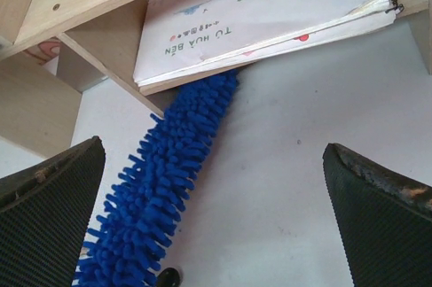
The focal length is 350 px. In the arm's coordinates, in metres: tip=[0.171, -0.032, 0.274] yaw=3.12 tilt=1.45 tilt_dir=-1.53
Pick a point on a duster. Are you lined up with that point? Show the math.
Duster: pixel (166, 185)
Going straight down, the gripper lands at: (336, 252)
Offset right in the image ~ -0.150 m
Offset up in the image ~ 0.065 m
Image right, in the arm's axes = (cos(yaw), sin(yaw)) = (cos(3.12), sin(3.12)) = (-1.000, 0.022)
Image up, in the arm's axes = (-sin(yaw), cos(yaw)) = (-0.022, -1.000)
Move = offset right * image right + offset up * image up = -0.150 * (-1.000, 0.022) + 0.065 * (-0.022, -1.000) = (0.149, -0.068) m
New position = tip + move = (0.171, -0.032) + (0.149, -0.068) = (0.320, -0.100) m
Distance to move = sqrt(0.149**2 + (-0.068)**2) = 0.164 m
Lined up (within 0.02 m)? 0.164 >= 0.02, so no
